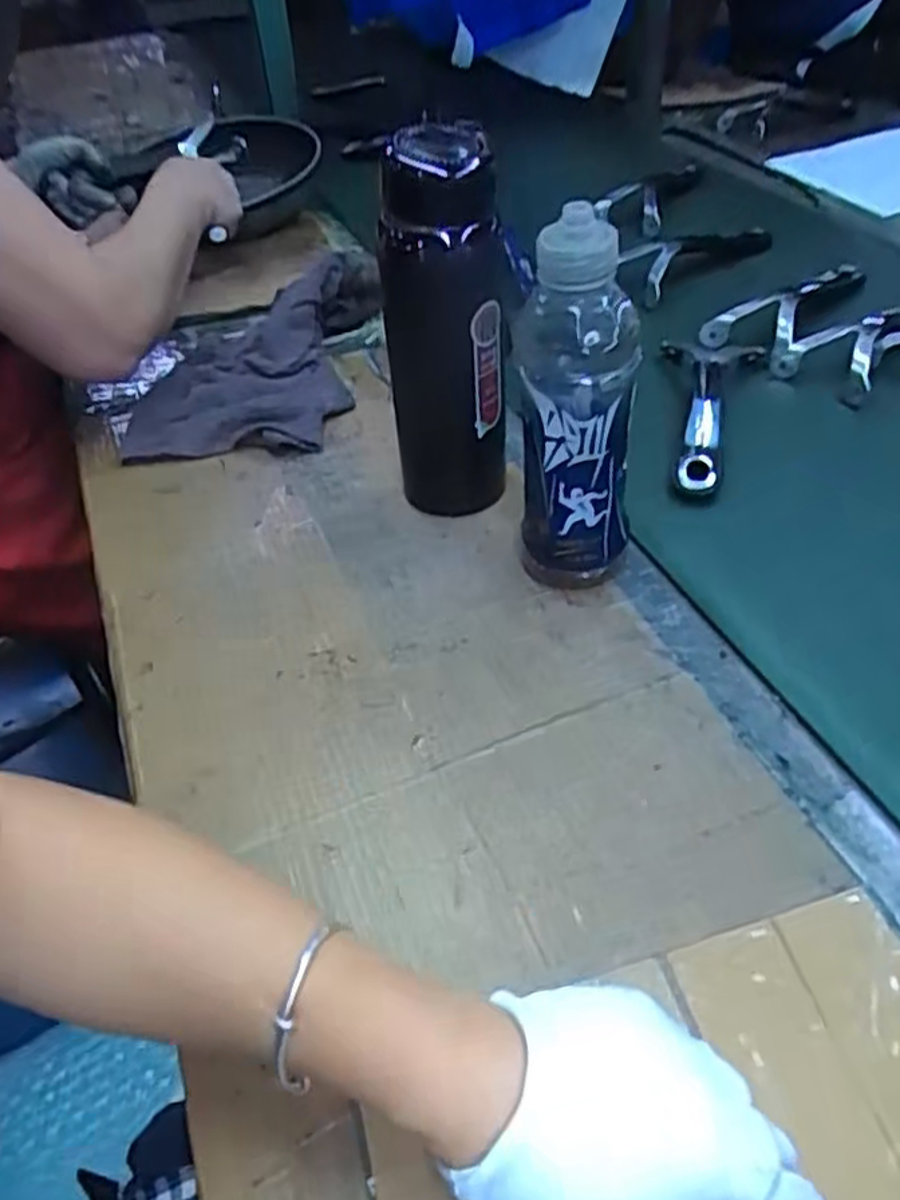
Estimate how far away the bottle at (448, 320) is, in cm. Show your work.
Endpoints: (432, 121), (453, 518)
Real span: about 26.1 cm
Span in pixels = sqrt((453 - 432)^2 + (518 - 121)^2) = 398 px
Focal length: about 850 px
Distance from the camera = focal length * real span / span in pixels = 850 * 26.1 / 398 = 55.7 cm
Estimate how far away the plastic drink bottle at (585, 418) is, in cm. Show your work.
Endpoints: (571, 203), (588, 586)
Real span: about 22.4 cm
Span in pixels = sqrt((588 - 571)^2 + (586 - 203)^2) = 383 px
Distance from the camera = focal length * real span / span in pixels = 850 * 22.4 / 383 = 49.7 cm
